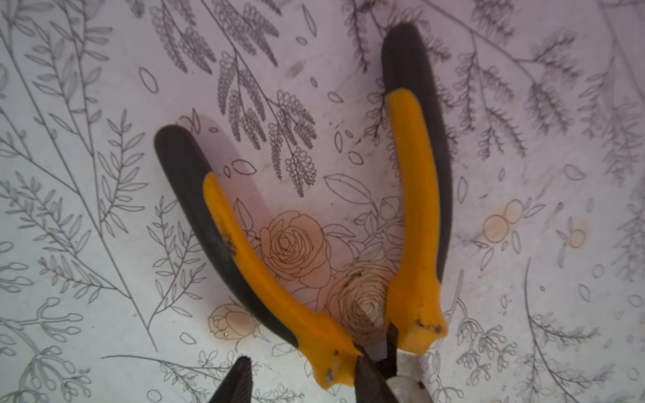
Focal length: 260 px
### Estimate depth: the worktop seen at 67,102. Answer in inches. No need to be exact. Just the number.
3

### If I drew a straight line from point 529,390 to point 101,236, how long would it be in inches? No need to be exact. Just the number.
8

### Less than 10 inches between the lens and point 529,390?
Yes.

